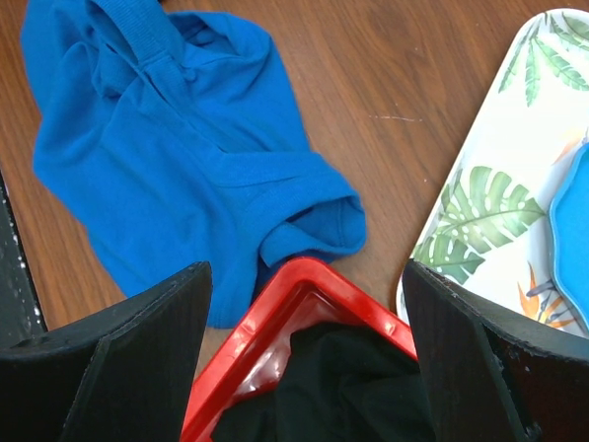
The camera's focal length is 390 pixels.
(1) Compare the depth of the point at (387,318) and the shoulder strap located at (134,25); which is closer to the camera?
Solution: The point at (387,318) is closer.
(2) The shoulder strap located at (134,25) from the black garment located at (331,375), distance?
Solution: Roughly 28.1 cm in a straight line.
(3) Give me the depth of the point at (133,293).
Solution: Depth: 30.6 cm.
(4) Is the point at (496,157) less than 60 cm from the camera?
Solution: yep
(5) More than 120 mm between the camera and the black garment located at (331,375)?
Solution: yep
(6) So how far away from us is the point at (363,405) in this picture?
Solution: Approximately 22.7 cm.
